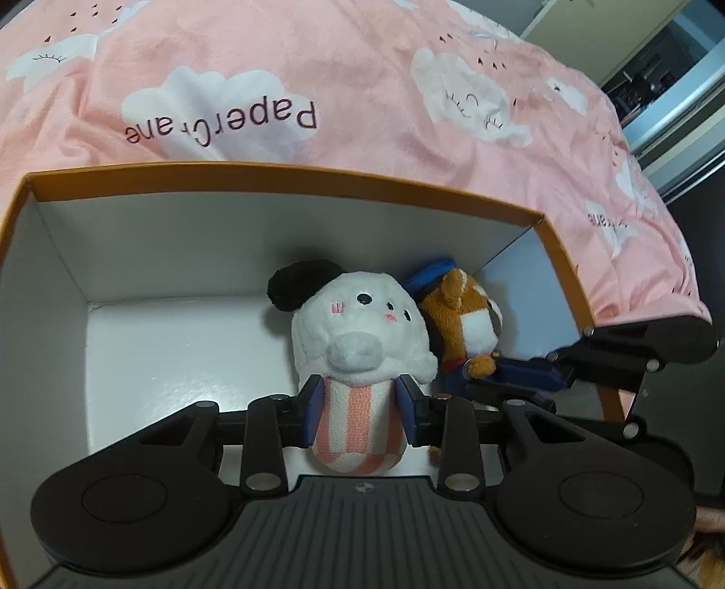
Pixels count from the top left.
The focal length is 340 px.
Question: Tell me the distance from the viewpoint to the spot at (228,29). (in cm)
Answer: 19.5 cm

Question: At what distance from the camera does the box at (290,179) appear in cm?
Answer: 13.1 cm

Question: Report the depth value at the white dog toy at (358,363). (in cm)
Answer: 14.5 cm

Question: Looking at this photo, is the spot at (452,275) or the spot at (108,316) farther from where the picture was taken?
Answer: the spot at (452,275)

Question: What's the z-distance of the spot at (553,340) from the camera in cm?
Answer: 20.0 cm

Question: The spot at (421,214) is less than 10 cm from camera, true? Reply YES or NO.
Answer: NO

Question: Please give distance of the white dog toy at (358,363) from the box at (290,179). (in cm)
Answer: 8.3 cm

